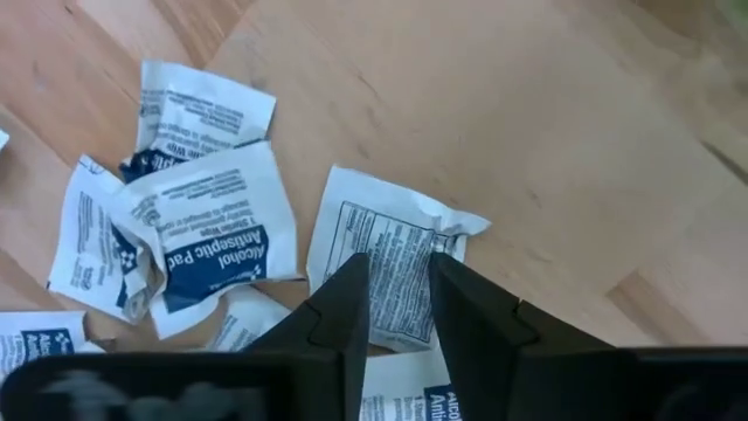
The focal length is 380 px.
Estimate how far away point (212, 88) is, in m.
0.110
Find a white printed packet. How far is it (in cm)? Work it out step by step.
Position in the image: (212, 204)
Endpoints: (154, 257), (290, 206)
Span in the image = √((290 - 154)² + (257 - 206)²) = 145 px
Actual span ≈ 4.4 cm
Depth = focal length · actual span / span in the image = 380 · 4.4 / 145 = 11.5 cm
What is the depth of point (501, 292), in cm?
8.3
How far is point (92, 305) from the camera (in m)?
0.131
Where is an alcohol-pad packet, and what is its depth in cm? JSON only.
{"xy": [95, 264], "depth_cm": 12.8}
